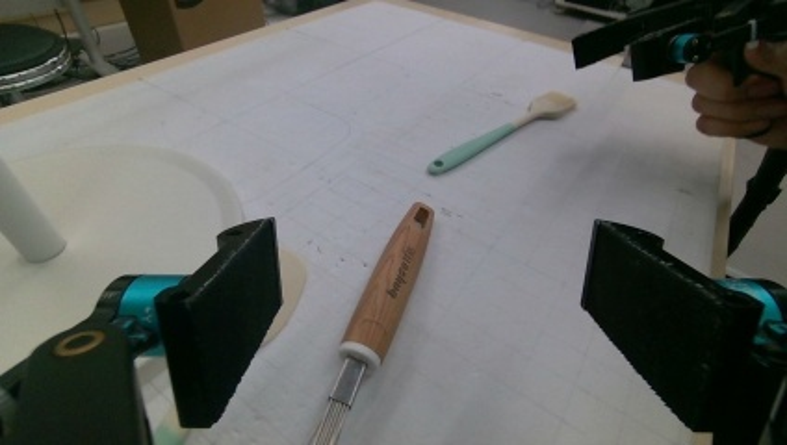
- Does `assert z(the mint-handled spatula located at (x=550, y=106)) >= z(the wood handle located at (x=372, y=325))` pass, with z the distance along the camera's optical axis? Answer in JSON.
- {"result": "yes"}
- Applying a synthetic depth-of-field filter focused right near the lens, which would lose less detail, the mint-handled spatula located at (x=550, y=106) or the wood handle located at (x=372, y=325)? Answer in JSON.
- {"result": "the wood handle"}
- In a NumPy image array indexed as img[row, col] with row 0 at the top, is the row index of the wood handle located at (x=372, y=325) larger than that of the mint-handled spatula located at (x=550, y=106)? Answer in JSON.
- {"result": "yes"}
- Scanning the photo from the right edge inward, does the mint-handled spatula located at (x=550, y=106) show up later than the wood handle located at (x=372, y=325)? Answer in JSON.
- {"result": "no"}
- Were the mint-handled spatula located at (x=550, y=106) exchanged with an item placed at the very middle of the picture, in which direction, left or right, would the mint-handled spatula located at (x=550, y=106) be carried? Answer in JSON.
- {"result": "left"}
